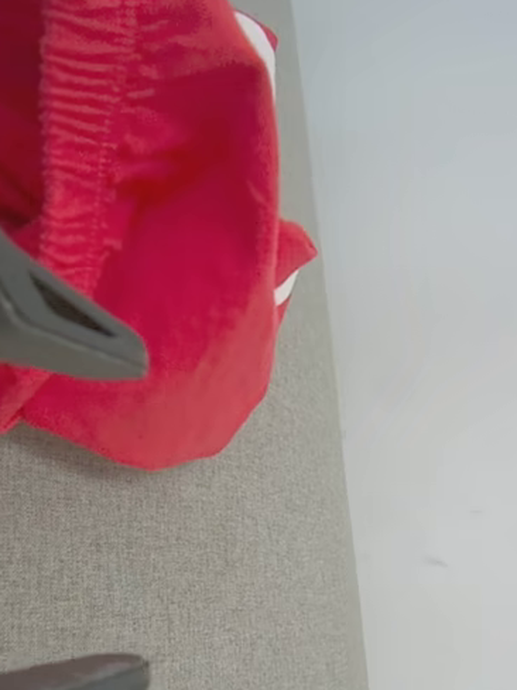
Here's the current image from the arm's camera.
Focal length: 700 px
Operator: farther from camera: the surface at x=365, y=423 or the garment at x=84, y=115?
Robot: the surface at x=365, y=423
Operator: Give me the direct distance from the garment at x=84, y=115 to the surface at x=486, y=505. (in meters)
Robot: 0.441 m
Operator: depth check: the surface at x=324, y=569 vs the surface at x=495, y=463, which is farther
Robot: the surface at x=495, y=463
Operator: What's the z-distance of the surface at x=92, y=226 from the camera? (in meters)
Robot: 0.149 m
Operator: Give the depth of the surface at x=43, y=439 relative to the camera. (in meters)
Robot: 0.203 m
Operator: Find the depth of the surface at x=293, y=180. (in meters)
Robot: 0.436 m
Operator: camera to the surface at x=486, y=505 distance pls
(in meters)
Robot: 0.502 m
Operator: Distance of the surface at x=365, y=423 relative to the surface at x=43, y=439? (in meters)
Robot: 0.400 m
